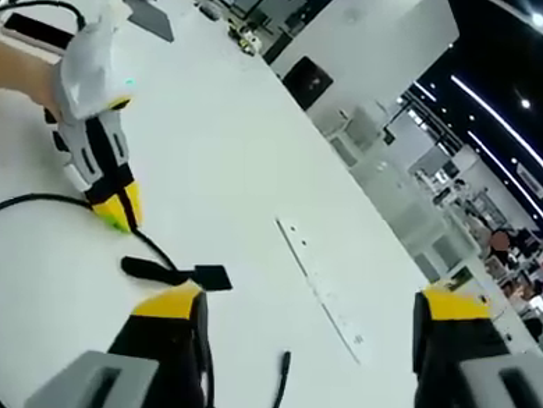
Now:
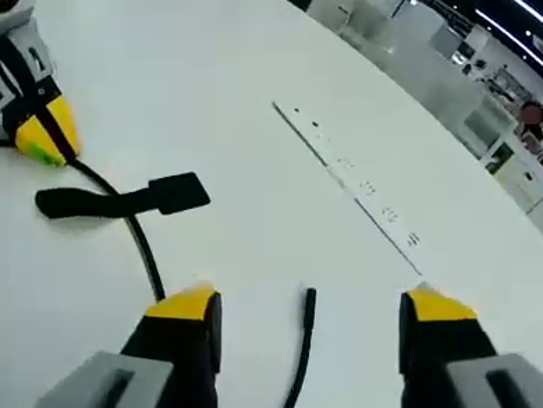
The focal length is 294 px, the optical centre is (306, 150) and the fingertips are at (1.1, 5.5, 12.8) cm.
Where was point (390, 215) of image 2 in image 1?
[344, 320]
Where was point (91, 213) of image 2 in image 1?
[159, 279]
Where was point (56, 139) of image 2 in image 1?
[127, 214]
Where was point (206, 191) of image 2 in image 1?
[230, 280]
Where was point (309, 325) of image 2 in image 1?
[285, 372]
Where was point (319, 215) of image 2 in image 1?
[297, 310]
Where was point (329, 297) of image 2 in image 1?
[298, 361]
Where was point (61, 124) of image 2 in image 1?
[132, 203]
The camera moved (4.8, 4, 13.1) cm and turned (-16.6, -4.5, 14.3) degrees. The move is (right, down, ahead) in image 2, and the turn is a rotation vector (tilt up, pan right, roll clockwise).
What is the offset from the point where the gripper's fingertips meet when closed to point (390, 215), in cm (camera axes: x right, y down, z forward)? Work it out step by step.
Match in image 1: (344, 320)
Lens distortion: too large to triangulate
Depth by eye: about 34.2 cm
Right of the camera: about 10.2 cm
Down from the camera: about 7.9 cm
From the fingertips = (right, down, depth) - fingertips = (10.2, 7.9, 34.2) - (1.1, 5.5, 12.8) = (9.1, 2.4, 21.4) cm
Between the fingers? no
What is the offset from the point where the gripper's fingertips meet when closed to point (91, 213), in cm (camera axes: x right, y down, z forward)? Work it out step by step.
Match in image 1: (159, 279)
Lens distortion: too large to triangulate
Depth by eye: about 15.9 cm
Right of the camera: about -14.8 cm
Down from the camera: about 4.4 cm
From the fingertips = (right, down, depth) - fingertips = (-14.8, 4.4, 15.9) - (1.1, 5.5, 12.8) = (-15.9, -1.1, 3.1) cm
Between the fingers? no
